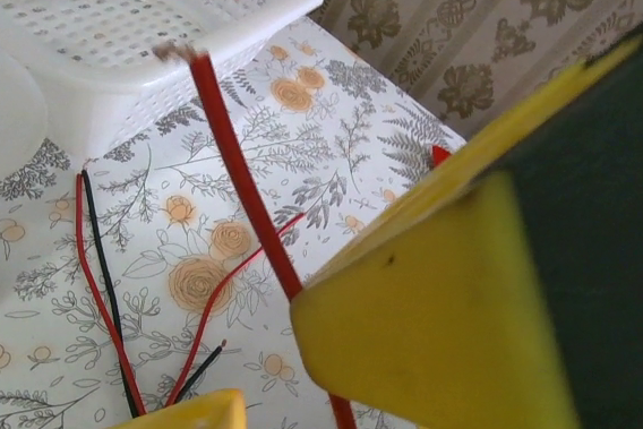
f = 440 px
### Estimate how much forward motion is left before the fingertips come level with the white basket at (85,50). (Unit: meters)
Approximately 0.275 m

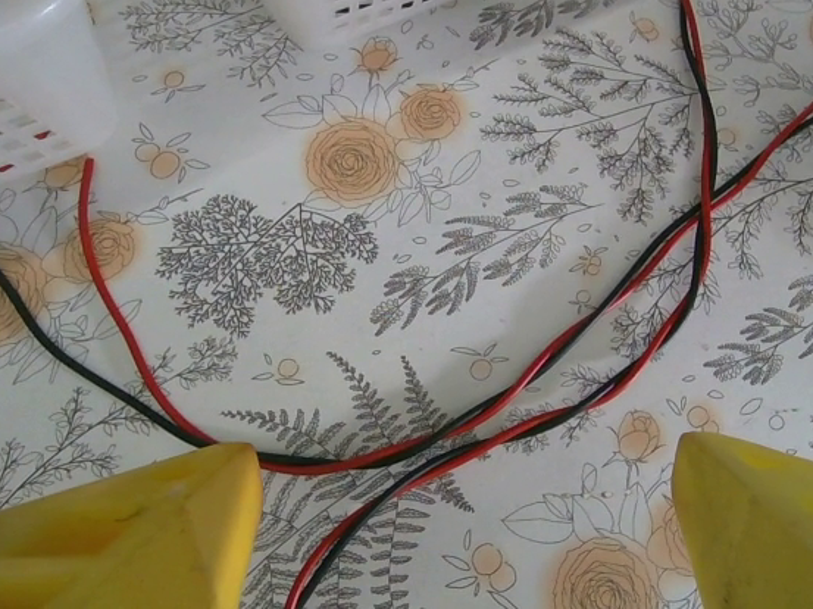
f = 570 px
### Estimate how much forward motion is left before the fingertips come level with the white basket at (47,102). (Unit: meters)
Approximately 0.113 m

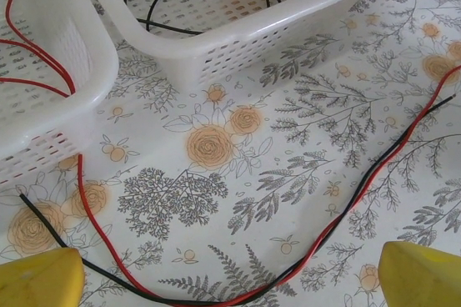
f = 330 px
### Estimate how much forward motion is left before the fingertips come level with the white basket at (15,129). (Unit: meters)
Approximately 0.077 m

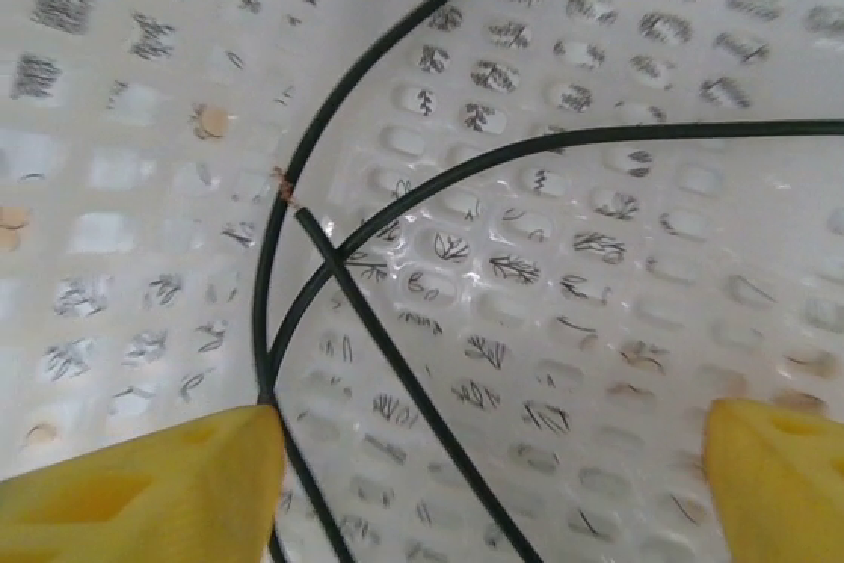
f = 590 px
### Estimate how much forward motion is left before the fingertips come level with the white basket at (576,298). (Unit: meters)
Approximately 0.035 m

